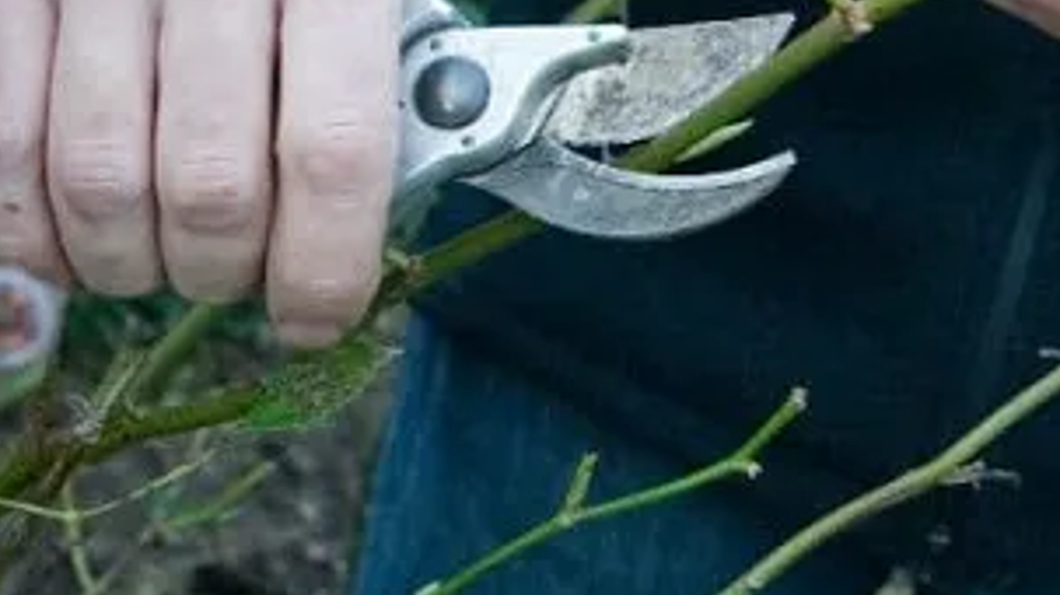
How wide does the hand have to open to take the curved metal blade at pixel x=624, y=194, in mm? About 14 millimeters.
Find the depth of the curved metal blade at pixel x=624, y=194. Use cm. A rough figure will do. About 78 centimeters.
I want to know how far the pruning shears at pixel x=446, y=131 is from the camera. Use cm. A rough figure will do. It's 77 centimeters away.
